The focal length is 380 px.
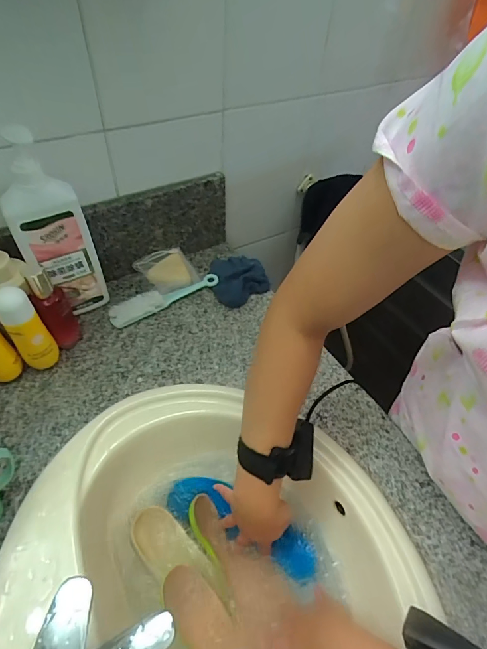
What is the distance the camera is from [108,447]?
0.51 m

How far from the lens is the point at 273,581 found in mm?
491

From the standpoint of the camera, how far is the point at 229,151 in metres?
0.75

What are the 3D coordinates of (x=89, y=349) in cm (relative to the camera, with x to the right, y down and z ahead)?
(-24.8, 4.0, 61.1)

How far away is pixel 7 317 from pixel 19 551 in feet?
0.89

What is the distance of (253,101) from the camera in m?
0.63

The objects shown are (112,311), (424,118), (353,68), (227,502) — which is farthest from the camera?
(353,68)

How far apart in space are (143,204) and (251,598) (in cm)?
59.5

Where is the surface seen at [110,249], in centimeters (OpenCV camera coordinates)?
(-23.1, -13.0, 65.9)

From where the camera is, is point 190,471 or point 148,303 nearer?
point 190,471

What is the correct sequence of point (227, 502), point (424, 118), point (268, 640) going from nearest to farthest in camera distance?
point (424, 118)
point (268, 640)
point (227, 502)

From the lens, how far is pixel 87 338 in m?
0.62

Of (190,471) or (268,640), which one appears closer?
(268,640)

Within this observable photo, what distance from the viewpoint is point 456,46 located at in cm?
85.0

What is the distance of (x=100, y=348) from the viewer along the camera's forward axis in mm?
615

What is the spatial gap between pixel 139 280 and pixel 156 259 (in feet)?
0.17

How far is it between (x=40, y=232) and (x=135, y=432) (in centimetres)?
30.5

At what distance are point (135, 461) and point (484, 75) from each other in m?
0.54

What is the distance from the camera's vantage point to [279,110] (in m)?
0.70

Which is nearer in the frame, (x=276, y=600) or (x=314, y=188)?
(x=276, y=600)

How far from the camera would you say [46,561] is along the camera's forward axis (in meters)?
0.42

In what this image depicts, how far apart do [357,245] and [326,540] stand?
410 millimetres

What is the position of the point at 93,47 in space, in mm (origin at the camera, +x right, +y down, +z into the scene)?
(-158, -291, 397)
